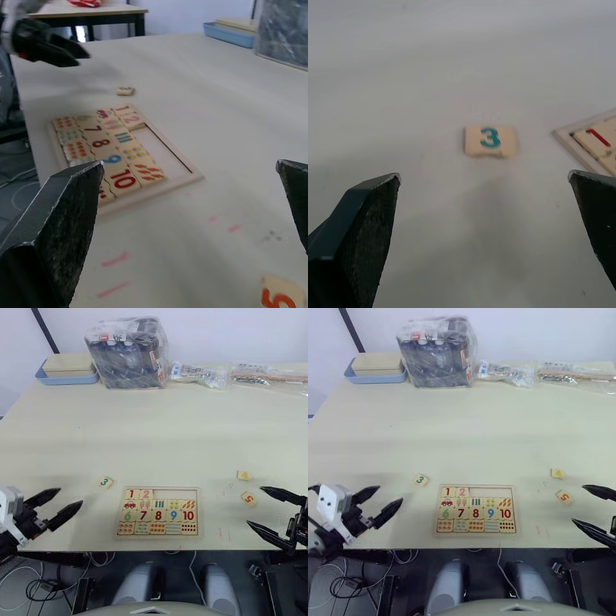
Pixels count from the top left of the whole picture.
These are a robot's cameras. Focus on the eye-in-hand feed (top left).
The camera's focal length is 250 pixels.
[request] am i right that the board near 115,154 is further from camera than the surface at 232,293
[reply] Yes
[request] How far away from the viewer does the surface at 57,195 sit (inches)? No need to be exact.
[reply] About 3 in from the camera.
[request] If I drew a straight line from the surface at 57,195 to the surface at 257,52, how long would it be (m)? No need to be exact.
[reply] My estimate is 0.69 m.
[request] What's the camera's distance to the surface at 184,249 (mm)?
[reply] 190 mm, roughly.
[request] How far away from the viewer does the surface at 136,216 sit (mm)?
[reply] 217 mm, roughly.
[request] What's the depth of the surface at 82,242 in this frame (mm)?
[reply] Around 79 mm.
